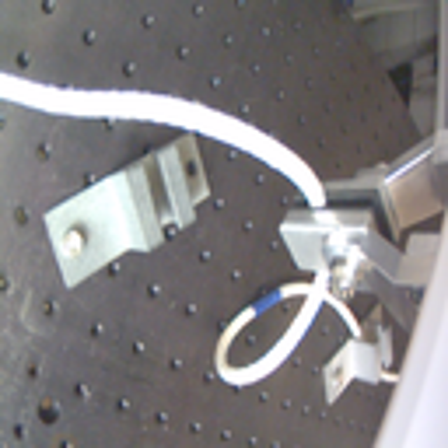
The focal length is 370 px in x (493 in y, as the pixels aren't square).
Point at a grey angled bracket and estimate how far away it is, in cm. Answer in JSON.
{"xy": [131, 208], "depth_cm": 16.2}
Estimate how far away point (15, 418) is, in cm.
15.0
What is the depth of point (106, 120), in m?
0.180
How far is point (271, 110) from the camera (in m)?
0.246
